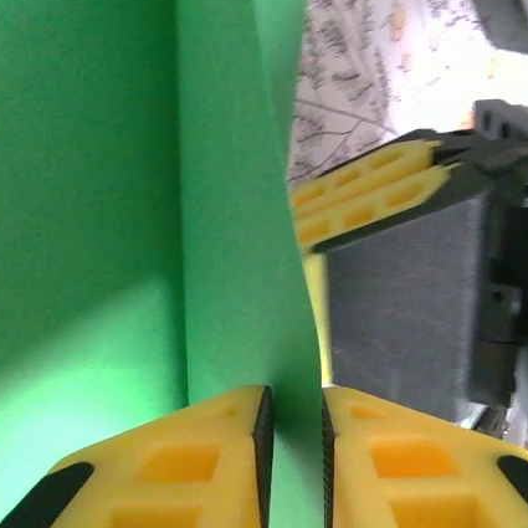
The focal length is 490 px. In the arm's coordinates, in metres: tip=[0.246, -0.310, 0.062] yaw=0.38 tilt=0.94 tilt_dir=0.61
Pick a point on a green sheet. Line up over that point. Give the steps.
Green sheet: at (49, 229)
Going straight down, the gripper lands at: (249, 387)
Offset right in the image ≈ -0.021 m
Offset up in the image ≈ 0.034 m
Image right, in the arm's axes = (cos(yaw), sin(yaw)) = (cos(0.38), sin(0.38)) = (0.929, 0.371)
Image up, in the arm's axes = (-sin(yaw), cos(yaw)) = (-0.371, 0.929)
Move = offset right · image right + offset up · image up = -0.021 · (0.929, 0.371) + 0.034 · (-0.371, 0.929) = (-0.032, 0.024) m
Target = tip + move = (0.246, -0.310) + (-0.032, 0.024) = (0.214, -0.286) m
Length of the move = √((-0.032)² + 0.024²) = 0.040 m
Lined up to begin with (within 0.02 m)? 0.040 ≥ 0.02, so no
